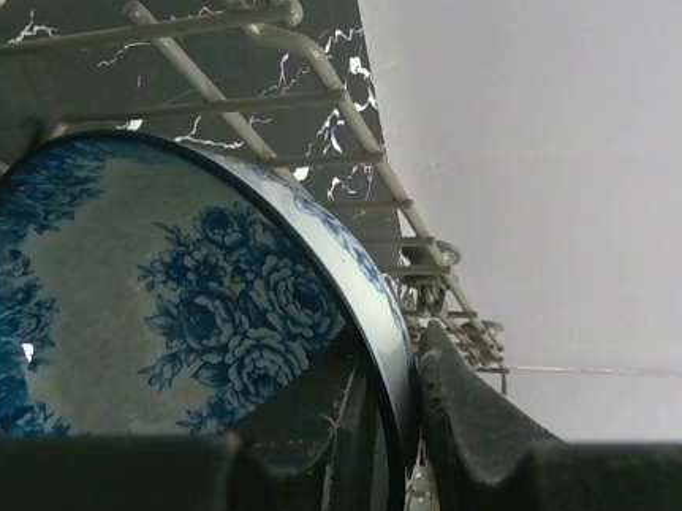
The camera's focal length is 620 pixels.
Operator: By how much should the gripper move forward to bring its tips level with the blue-flowered bowl at (179, 291) (meters)? Digits only.
Robot: 0.010
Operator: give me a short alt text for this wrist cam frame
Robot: A gripper at the rim of a blue floral dish in a wire rack on a dark, white-veined surface.
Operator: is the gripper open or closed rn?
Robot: It looks mostly closed, with the jaws on either side of the dish's rim.
Operator: Give me the side offset to the blue-flowered bowl at (179, 291), measured from the fingertips. In meters, please. Digits only. Positive means right.
Robot: -0.054
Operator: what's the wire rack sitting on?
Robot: a dark surface with white veins
